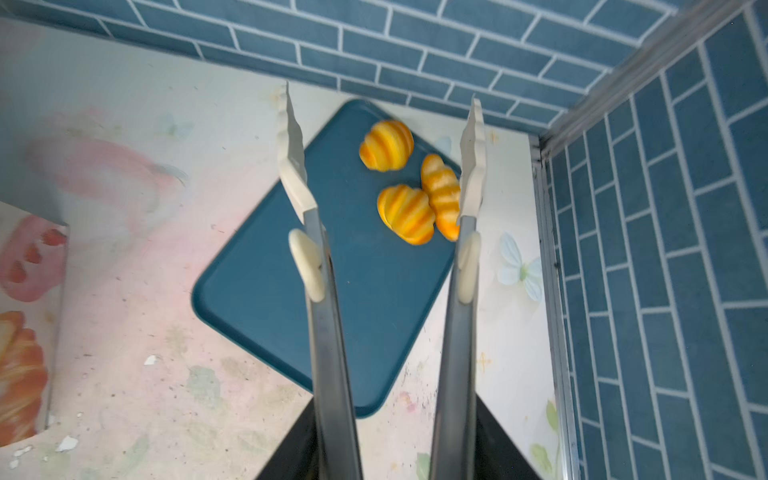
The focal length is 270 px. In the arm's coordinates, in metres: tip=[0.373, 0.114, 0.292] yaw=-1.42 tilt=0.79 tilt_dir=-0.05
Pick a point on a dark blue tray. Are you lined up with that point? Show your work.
Dark blue tray: at (390, 275)
Where the gripper would land if lowered straight down: (345, 358)
Offset right in the image ≈ 0.059 m
Offset up in the image ≈ 0.103 m
Image right, in the arm's axes = (cos(yaw), sin(yaw)) = (cos(-1.42), sin(-1.42)) = (0.150, -0.989)
Image up, in the arm's axes = (-sin(yaw), cos(yaw)) = (0.989, 0.150)
Move = offset right × image right + offset up × image up = 0.059 × (0.150, -0.989) + 0.103 × (0.989, 0.150) = (0.111, -0.043) m
Goal = tip + move = (0.373, 0.114) + (0.111, -0.043) = (0.484, 0.071) m
Distance to move = √(0.111² + (-0.043)²) = 0.119 m
Lined up (within 0.02 m)? 0.119 ≥ 0.02, so no
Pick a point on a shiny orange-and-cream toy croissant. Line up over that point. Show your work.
Shiny orange-and-cream toy croissant: at (388, 144)
Where the gripper would land if lowered straight down: (345, 358)
Offset right in the image ≈ 0.047 m
Offset up in the image ≈ 0.276 m
Image right, in the arm's axes = (cos(yaw), sin(yaw)) = (cos(-1.42), sin(-1.42)) = (0.150, -0.989)
Image up, in the arm's axes = (-sin(yaw), cos(yaw)) = (0.989, 0.150)
Move = offset right × image right + offset up × image up = 0.047 × (0.150, -0.989) + 0.276 × (0.989, 0.150) = (0.280, -0.005) m
Goal = tip + move = (0.373, 0.114) + (0.280, -0.005) = (0.653, 0.109) m
Distance to move = √(0.280² + (-0.005)²) = 0.280 m
Lined up before moving (within 0.02 m)? 0.280 ≥ 0.02, so no
